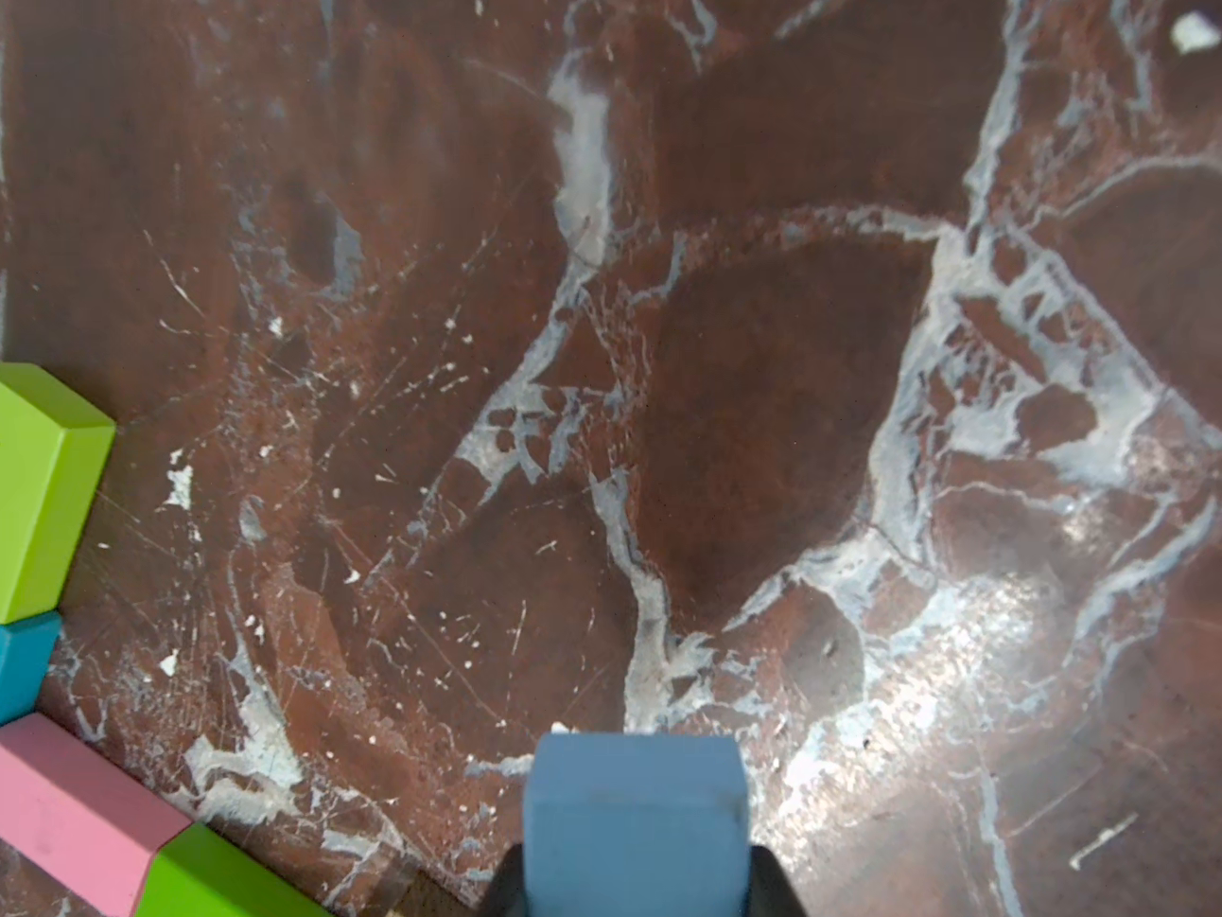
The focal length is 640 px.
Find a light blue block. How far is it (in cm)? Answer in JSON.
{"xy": [632, 804], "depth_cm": 7.9}
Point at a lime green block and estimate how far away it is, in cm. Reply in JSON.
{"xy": [33, 442], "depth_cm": 16.4}
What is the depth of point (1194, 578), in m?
0.13
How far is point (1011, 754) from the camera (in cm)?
14.3
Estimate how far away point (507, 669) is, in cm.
16.4
